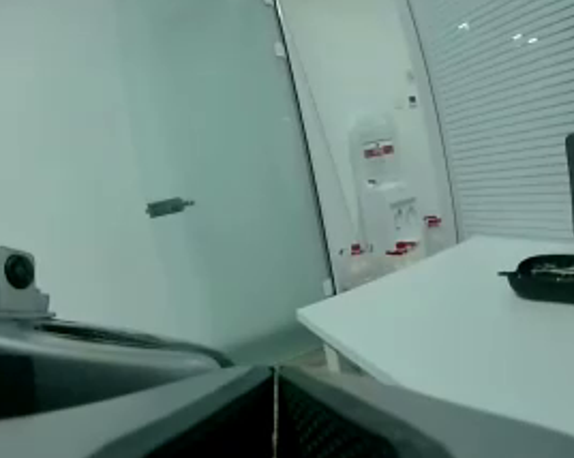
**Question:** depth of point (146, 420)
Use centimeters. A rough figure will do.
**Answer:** About 7 centimetres.

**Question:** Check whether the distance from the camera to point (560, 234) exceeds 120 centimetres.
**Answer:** No.

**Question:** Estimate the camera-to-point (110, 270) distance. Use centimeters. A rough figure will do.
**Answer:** About 129 centimetres.

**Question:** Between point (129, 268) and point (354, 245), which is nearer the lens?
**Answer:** Point (129, 268).

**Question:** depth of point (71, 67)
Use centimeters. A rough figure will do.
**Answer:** About 120 centimetres.

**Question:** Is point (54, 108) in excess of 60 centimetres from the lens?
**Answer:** Yes.

